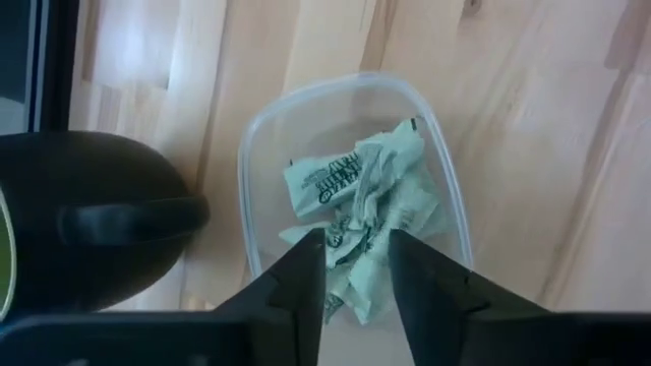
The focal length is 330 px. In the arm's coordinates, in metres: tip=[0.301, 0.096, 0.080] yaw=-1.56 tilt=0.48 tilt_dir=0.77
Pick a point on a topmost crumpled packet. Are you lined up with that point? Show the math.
Topmost crumpled packet: at (357, 229)
Where the gripper would land: (384, 225)
Gap right in the image ≈ -0.013 m
Gap up in the image ≈ -0.002 m
Image right, in the arm's axes = (cos(yaw), sin(yaw)) = (cos(-1.56), sin(-1.56)) = (0.011, -1.000)
Image up, in the arm's axes = (-sin(yaw), cos(yaw)) = (1.000, 0.011)
Move = gap right × image right + gap up × image up = -0.013 × (0.011, -1.000) + (-0.002) × (1.000, 0.011) = (-0.002, 0.013) m
New position = tip + move = (0.301, 0.096) + (-0.002, 0.013) = (0.299, 0.109) m
Length of the move = √((-0.002)² + 0.013²) = 0.013 m
Lined up (within 0.02 m)? 0.013 < 0.02, so yes
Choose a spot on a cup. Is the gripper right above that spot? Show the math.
Cup: at (81, 223)
Where the gripper would land: (384, 225)
Gap right in the image ≈ -0.116 m
Gap up in the image ≈ 0.003 m
Image right, in the arm's axes = (cos(yaw), sin(yaw)) = (cos(-1.56), sin(-1.56)) = (0.011, -1.000)
Image up, in the arm's axes = (-sin(yaw), cos(yaw)) = (1.000, 0.011)
Move = gap right × image right + gap up × image up = -0.116 × (0.011, -1.000) + 0.003 × (1.000, 0.011) = (0.002, 0.116) m
New position = tip + move = (0.301, 0.096) + (0.002, 0.116) = (0.303, 0.212) m
Length of the move = √(0.002² + 0.116²) = 0.116 m
Lined up (within 0.02 m)? 0.116 ≥ 0.02, so no
